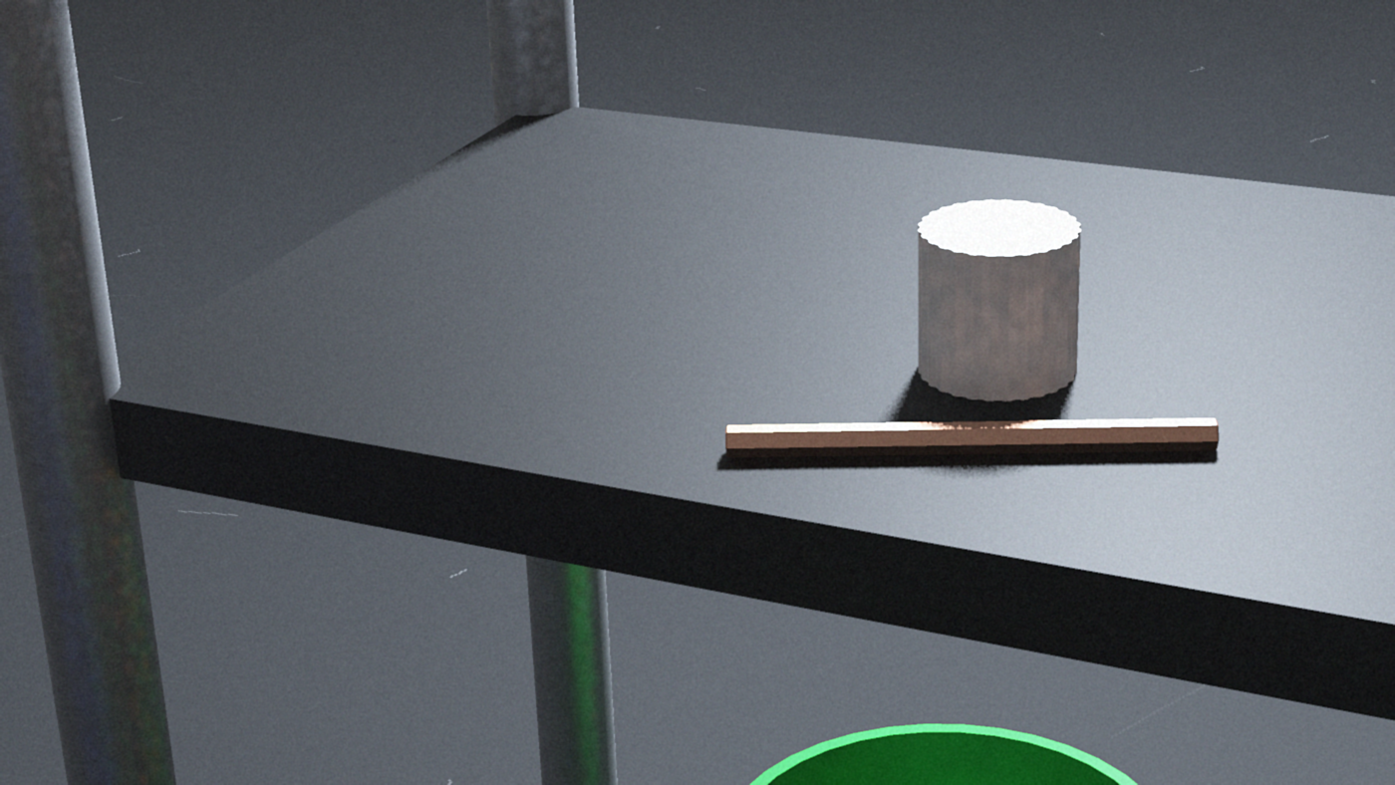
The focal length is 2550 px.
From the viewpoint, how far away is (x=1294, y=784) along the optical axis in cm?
70.3

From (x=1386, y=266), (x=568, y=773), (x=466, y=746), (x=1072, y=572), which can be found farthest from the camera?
(x=466, y=746)

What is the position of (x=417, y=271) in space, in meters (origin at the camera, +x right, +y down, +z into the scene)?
(-0.052, -0.023, 0.474)

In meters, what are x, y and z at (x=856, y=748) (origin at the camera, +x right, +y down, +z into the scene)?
(0.034, 0.077, 0.547)

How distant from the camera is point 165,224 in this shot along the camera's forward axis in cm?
115.3

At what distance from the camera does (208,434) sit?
41.9 centimetres

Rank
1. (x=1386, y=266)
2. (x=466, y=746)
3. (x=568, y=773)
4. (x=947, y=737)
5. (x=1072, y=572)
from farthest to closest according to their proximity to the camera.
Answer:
(x=466, y=746) > (x=568, y=773) > (x=947, y=737) > (x=1386, y=266) > (x=1072, y=572)

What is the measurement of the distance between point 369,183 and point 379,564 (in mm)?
388

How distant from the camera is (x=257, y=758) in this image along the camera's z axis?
2.410ft

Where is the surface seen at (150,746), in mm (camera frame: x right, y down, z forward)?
(-97, 63, 451)

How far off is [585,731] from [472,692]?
14.7cm

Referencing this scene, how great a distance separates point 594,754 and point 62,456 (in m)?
0.23

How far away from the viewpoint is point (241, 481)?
0.42 metres

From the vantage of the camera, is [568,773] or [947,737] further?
[568,773]

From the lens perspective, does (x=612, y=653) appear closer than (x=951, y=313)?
No

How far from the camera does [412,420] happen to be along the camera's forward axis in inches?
16.24

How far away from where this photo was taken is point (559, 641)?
0.61 metres

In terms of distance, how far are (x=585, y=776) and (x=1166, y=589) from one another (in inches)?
11.71

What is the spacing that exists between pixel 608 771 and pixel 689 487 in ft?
0.85

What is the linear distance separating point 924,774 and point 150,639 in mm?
185

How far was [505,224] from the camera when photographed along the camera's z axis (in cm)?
49.5

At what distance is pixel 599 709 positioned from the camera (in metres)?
0.62

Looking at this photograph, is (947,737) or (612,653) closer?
(947,737)
